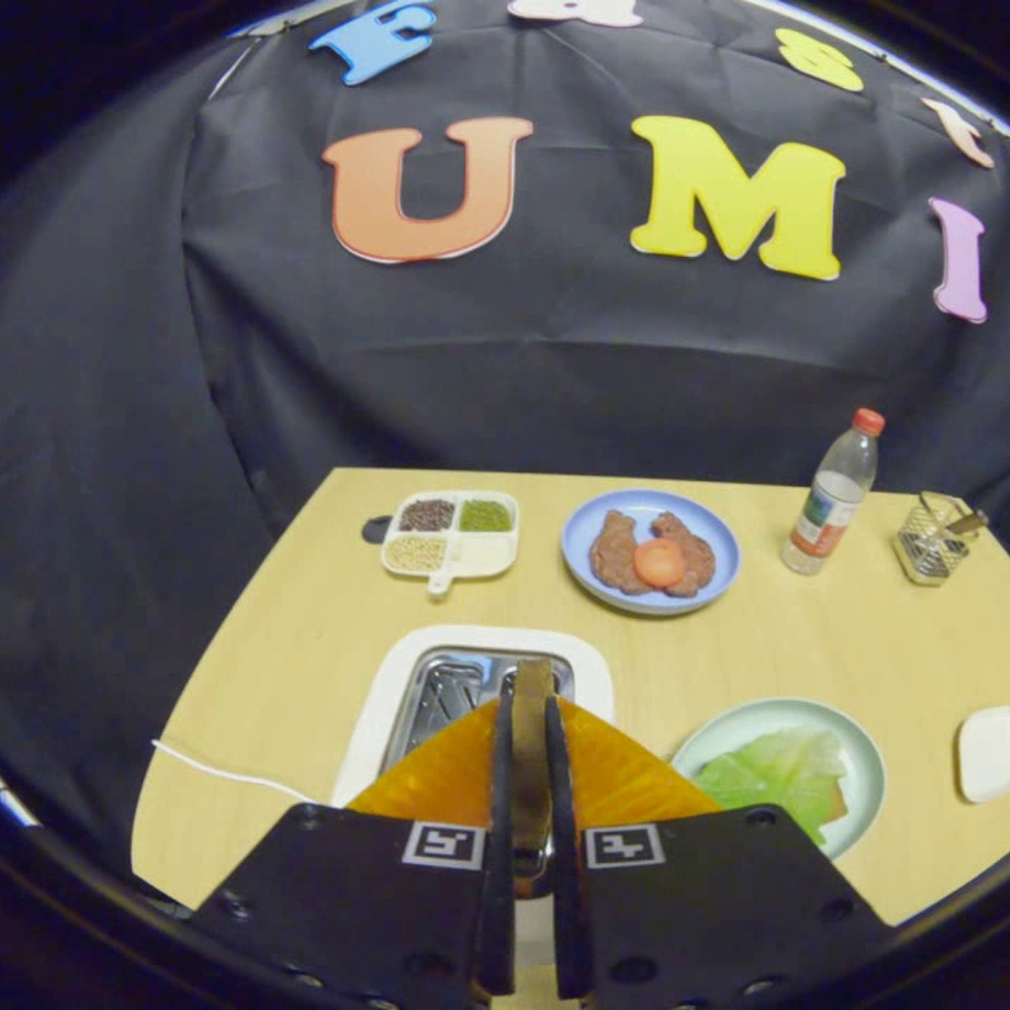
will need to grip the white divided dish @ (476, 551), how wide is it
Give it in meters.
0.155
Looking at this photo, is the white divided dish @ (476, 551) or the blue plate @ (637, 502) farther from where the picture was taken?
blue plate
